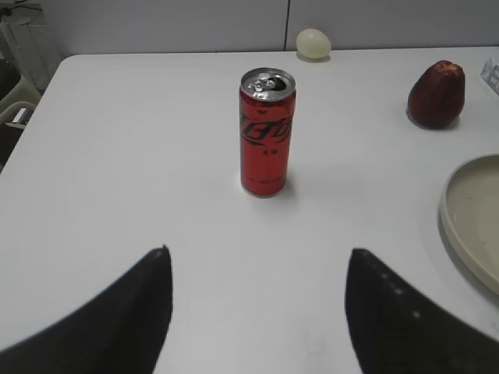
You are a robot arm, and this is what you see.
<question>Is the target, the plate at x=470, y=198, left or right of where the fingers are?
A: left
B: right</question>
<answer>B</answer>
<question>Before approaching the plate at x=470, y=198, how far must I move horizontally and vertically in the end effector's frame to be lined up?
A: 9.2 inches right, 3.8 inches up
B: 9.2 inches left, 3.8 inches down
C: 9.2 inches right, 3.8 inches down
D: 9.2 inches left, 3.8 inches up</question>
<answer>C</answer>
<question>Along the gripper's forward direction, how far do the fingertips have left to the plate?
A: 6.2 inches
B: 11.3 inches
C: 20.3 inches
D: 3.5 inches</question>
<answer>B</answer>
